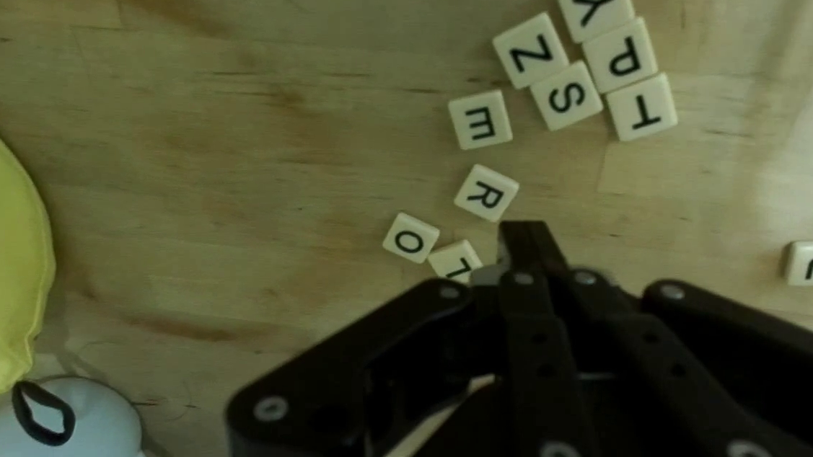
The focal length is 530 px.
- I'm about to grab the tile at 527,45. How wide is it?
A) 66 mm B) 35 mm C) 19 mm D) 123 mm
- C)
